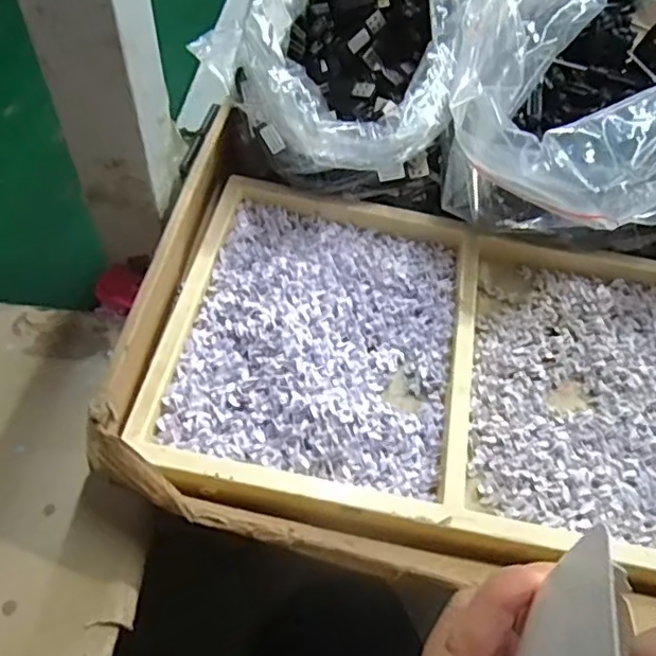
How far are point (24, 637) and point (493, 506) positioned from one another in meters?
0.224

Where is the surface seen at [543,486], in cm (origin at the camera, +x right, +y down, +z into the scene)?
(11.1, 8.1, 32.5)

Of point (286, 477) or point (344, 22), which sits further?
point (344, 22)

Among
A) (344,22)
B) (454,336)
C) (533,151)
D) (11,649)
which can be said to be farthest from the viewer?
(344,22)

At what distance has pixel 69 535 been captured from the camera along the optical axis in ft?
1.034

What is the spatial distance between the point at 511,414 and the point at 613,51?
28.3cm

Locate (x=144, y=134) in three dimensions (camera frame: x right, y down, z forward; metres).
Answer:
(-0.090, -0.095, 0.304)

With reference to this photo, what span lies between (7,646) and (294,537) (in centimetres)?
13.3

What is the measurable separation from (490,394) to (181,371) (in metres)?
0.170

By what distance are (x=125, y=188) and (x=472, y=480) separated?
23.9 centimetres

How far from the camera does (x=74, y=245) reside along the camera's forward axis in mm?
400

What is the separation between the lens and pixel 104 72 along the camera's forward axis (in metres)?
0.270

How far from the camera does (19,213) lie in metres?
0.418

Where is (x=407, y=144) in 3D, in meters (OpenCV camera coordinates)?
(0.046, -0.105, 0.350)

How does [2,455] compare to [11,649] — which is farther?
[2,455]

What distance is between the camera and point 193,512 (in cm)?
28.2

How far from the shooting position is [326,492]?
0.306 meters

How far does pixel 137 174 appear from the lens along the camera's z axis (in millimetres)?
324

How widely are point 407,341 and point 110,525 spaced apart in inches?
7.16

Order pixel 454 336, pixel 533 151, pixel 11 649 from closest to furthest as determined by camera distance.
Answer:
1. pixel 11 649
2. pixel 533 151
3. pixel 454 336

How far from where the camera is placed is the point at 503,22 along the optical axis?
1.135 feet

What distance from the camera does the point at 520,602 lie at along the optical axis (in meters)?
0.218

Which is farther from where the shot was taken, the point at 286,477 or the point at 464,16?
the point at 464,16
